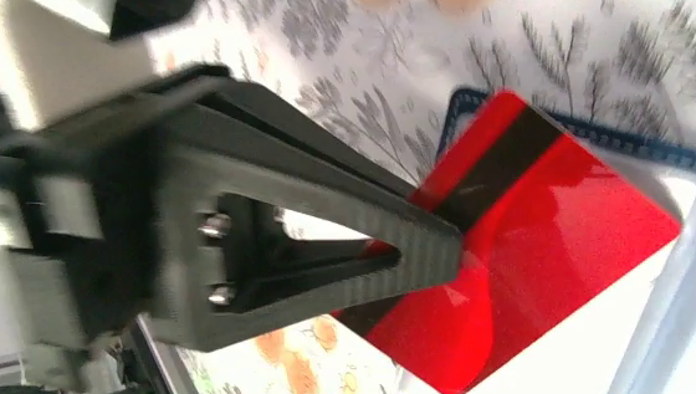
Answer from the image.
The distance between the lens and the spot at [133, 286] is 14.0 centimeters.
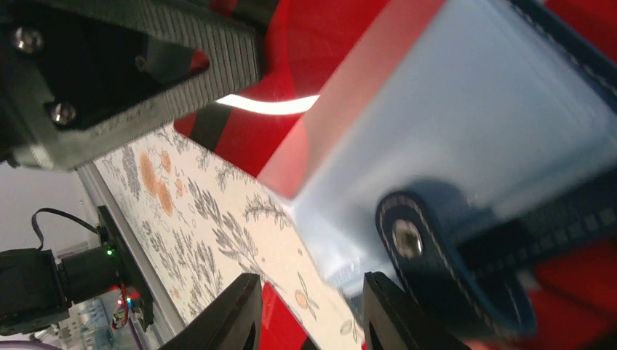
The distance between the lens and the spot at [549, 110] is 6.2 centimeters.
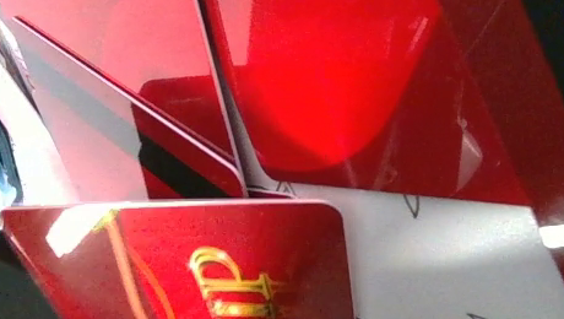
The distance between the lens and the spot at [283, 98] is 6.7 centimeters.
